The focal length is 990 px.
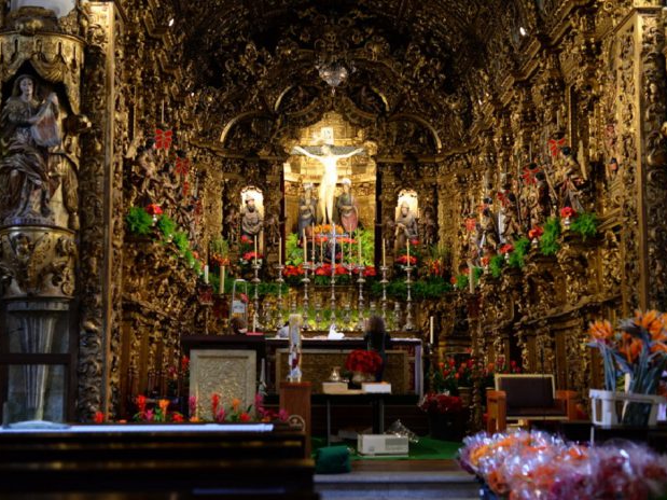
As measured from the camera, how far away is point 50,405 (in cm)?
1109

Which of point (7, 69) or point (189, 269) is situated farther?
point (189, 269)

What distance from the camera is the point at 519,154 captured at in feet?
60.3

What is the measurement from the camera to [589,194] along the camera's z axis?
14307 mm

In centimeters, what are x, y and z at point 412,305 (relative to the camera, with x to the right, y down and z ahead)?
(180, 127, 2253)

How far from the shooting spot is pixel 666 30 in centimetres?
1226

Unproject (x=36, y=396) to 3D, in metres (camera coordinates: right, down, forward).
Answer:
(-3.32, 1.63, 11.02)

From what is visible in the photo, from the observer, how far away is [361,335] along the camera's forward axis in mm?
19922

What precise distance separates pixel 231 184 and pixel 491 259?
7.29 m

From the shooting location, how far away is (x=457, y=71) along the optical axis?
77.5ft

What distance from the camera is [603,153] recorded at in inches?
548

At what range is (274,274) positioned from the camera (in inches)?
900

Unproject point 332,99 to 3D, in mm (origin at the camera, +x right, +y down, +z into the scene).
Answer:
(-26, -3671, 24094)

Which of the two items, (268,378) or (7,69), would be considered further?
(268,378)

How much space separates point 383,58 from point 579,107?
9098 mm

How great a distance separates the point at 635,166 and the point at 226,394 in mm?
5969

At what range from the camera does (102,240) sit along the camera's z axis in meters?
11.9

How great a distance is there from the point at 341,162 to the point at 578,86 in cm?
982

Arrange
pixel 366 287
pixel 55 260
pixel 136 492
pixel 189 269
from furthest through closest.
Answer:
pixel 366 287 → pixel 189 269 → pixel 55 260 → pixel 136 492

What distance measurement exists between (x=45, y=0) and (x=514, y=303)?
10.6 m

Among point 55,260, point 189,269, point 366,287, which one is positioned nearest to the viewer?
point 55,260

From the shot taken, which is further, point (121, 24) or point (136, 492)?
point (121, 24)

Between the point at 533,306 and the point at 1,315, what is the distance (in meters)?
9.56
